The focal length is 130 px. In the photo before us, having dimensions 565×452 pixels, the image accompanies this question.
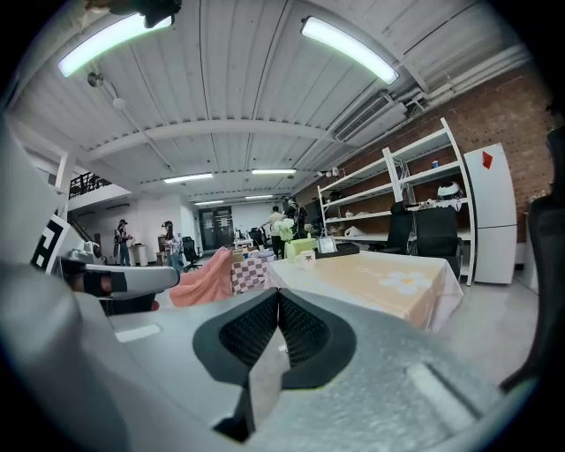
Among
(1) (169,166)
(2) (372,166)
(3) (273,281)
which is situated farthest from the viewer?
(1) (169,166)

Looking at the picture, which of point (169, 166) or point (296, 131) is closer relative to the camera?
point (296, 131)

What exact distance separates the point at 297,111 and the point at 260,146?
3.817ft

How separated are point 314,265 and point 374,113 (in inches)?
98.04

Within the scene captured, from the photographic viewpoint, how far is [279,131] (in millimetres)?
2118

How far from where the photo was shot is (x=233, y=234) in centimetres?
529.5

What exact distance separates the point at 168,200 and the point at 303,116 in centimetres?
520.9

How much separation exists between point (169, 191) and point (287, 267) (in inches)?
214.18

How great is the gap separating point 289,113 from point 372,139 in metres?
1.750

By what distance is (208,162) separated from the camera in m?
3.002

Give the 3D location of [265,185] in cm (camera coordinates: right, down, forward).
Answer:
(-57.5, -152.5, 543.0)

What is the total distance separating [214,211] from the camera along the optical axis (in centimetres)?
517.7

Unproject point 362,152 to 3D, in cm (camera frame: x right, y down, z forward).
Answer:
(191.8, -161.5, 257.5)

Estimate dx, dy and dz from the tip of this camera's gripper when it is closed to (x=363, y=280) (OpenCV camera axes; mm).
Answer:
(309, 155, 304)

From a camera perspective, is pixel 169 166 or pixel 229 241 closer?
pixel 169 166

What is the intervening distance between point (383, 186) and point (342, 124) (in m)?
1.479

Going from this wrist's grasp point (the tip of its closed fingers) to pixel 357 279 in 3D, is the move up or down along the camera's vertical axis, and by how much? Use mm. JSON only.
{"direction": "down", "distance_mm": 158}

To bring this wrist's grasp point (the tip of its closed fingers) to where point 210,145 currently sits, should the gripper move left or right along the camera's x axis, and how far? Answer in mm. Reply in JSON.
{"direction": "left", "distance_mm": 1413}

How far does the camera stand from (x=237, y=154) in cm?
294.6

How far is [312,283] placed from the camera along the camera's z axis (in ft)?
1.557

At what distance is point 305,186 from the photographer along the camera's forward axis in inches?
203.37

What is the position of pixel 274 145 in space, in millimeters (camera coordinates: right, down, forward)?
(-112, -1758, 2791)

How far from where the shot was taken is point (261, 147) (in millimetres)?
2822

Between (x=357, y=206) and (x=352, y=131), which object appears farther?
(x=357, y=206)

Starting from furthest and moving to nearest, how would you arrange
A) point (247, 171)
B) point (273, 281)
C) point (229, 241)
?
point (229, 241) → point (247, 171) → point (273, 281)

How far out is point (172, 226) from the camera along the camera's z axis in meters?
2.800

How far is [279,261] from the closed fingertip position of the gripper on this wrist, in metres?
0.818
